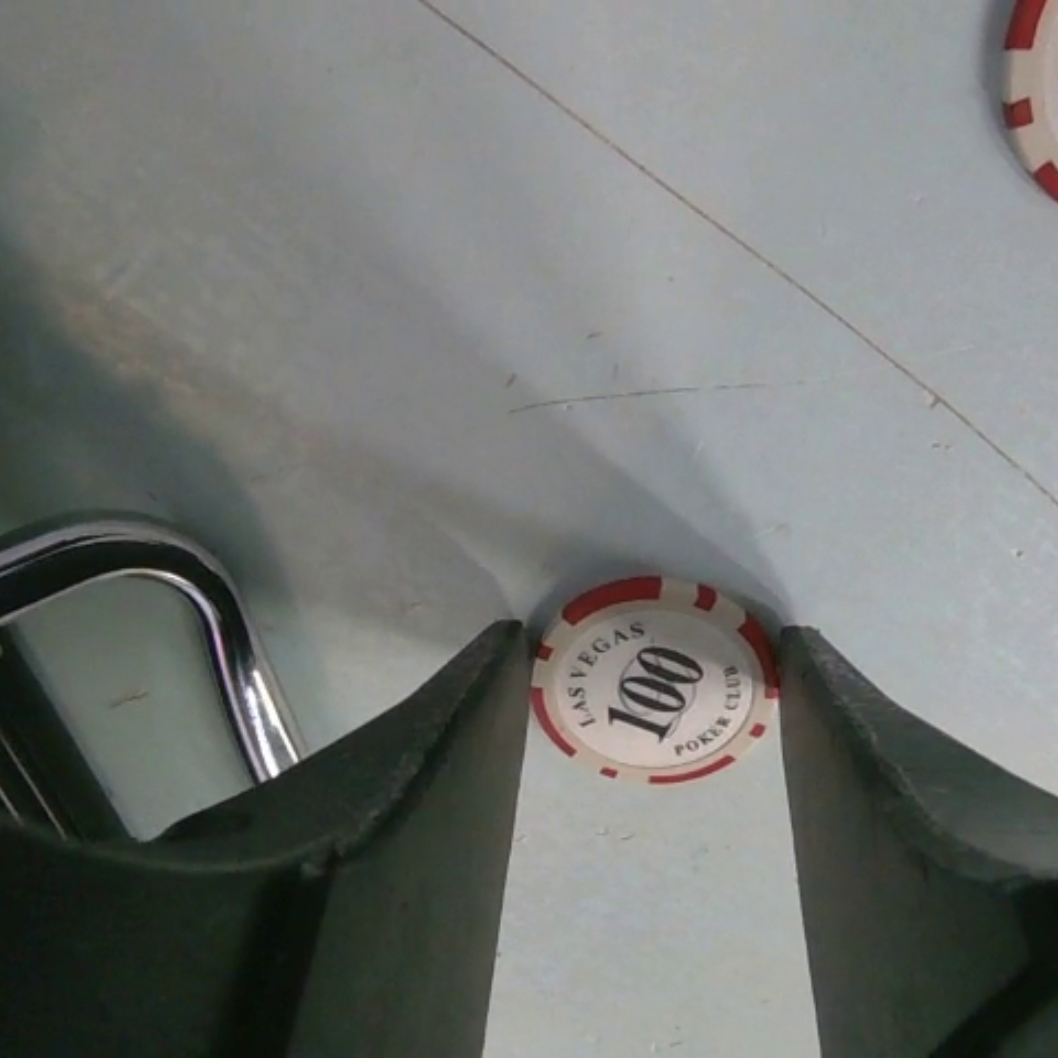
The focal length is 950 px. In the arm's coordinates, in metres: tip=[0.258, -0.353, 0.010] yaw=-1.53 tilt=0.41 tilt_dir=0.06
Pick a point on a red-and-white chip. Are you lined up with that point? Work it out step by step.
Red-and-white chip: at (655, 693)
Spot straight below the gripper: (650, 643)
Offset right in the image ~ 0.001 m
Offset up in the image ~ -0.009 m
Image right, in the arm's axes = (cos(yaw), sin(yaw)) = (cos(-1.53), sin(-1.53)) = (0.041, -0.999)
Image up, in the arm's axes = (-sin(yaw), cos(yaw)) = (0.999, 0.041)
Move = offset right * image right + offset up * image up = 0.001 * (0.041, -0.999) + (-0.009) * (0.999, 0.041) = (-0.009, -0.001) m
Goal = tip + move = (0.258, -0.353) + (-0.009, -0.001) = (0.249, -0.354) m
Distance to move = sqrt((-0.009)**2 + (-0.001)**2) = 0.009 m
Lined up (within 0.02 m)? 0.009 < 0.02, so yes
